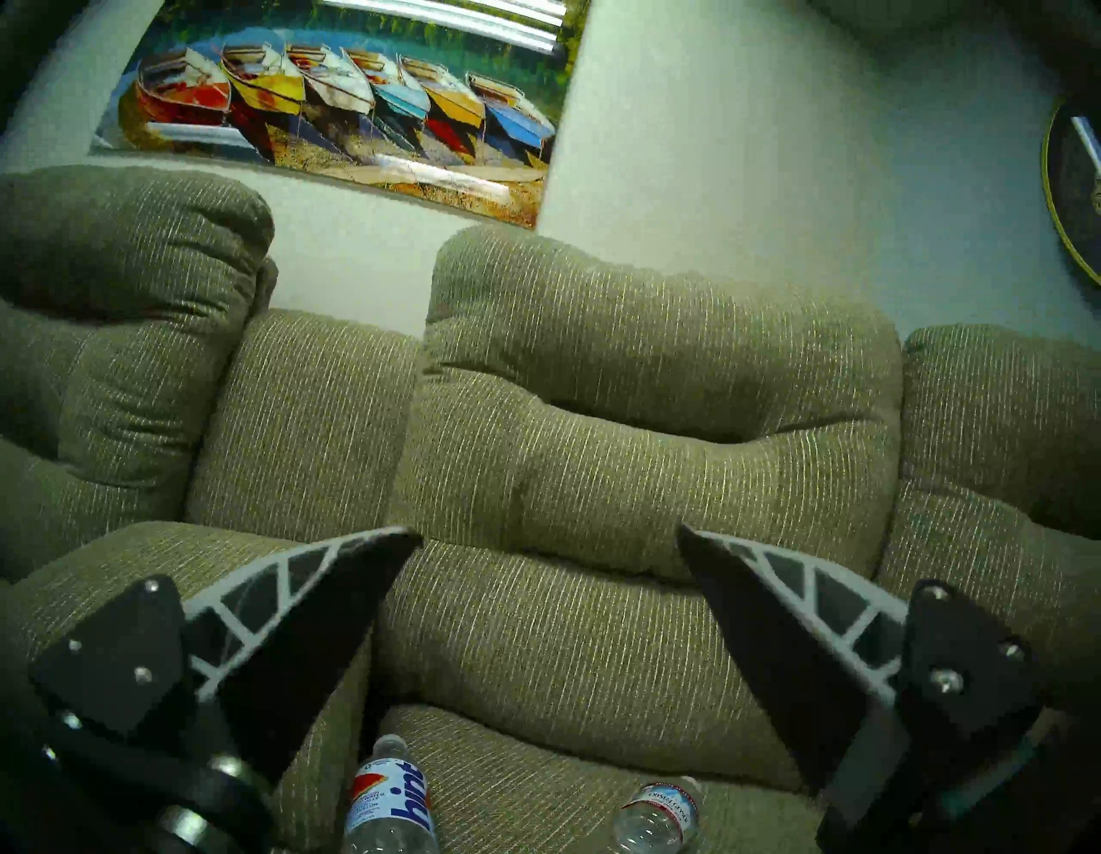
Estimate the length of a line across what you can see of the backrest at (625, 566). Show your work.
Physical size: about 62.1 cm
Edge pixels: (586, 755), (686, 275)
Apparent size = sqrt((686 - 586)^2 + (755 - 275)^2) = 490 px
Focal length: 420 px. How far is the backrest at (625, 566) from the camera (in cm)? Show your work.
Distance = focal length * physical size / apparent size = 420 * 62.1 / 490 = 53.2 cm
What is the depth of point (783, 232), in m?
1.126
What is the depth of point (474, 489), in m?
0.520
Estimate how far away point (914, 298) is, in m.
1.081
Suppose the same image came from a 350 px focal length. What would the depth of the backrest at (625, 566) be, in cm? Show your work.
Distance = focal length * physical size / apparent size = 350 * 62.1 / 490 = 44.4 cm
